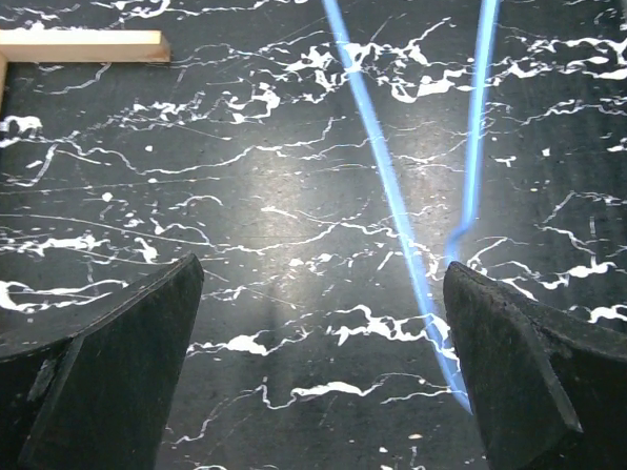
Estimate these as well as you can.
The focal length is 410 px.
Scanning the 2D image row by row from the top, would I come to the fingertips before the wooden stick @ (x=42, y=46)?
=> No.
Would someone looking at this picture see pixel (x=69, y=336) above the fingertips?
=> No.
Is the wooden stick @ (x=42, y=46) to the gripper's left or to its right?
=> Left.
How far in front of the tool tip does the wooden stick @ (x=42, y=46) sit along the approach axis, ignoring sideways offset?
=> 22.4 cm.
